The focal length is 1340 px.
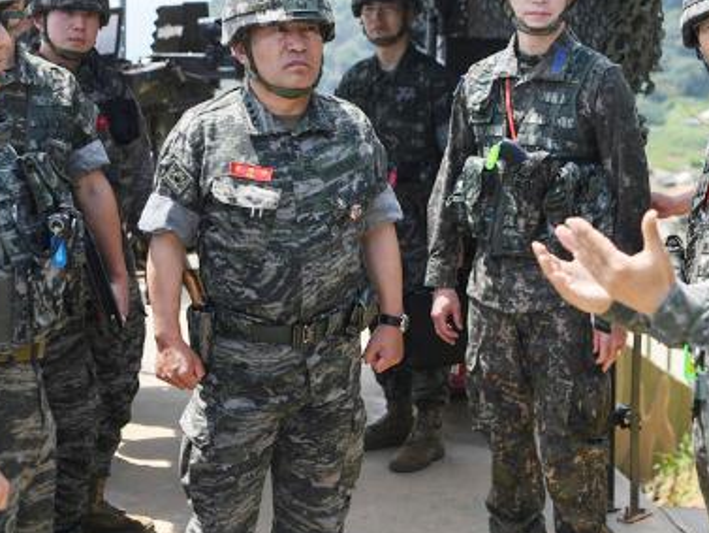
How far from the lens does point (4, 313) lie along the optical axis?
3.32m

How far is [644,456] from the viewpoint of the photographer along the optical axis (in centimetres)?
896

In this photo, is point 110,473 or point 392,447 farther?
point 392,447

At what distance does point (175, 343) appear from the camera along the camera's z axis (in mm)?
3724

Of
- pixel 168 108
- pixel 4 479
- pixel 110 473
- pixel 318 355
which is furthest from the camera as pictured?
pixel 168 108

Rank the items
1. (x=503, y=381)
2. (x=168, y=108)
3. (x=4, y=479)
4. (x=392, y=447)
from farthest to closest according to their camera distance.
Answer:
(x=168, y=108) > (x=392, y=447) > (x=503, y=381) > (x=4, y=479)

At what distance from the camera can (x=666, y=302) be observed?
2488 millimetres

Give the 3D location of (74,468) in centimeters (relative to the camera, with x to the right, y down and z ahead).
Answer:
(-92, 66, 442)

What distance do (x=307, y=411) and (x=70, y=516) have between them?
43.5 inches

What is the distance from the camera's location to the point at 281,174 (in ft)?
12.2

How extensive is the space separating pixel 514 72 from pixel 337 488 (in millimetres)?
1540

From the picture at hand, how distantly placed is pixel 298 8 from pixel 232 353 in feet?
3.17

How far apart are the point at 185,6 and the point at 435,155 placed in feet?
10.6

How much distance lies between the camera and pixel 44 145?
4.19 metres

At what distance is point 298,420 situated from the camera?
3852mm

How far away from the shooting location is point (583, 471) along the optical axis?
443cm

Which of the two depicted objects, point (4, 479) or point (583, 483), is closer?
point (4, 479)

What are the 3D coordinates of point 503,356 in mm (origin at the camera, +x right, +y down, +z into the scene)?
(507, 308, 4551)

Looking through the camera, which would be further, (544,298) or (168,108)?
(168,108)

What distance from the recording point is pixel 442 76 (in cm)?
630

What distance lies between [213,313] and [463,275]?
2590 millimetres

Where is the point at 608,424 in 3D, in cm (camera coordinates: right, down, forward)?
(88, 54, 459)

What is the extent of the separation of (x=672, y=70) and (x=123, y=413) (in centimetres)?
7517
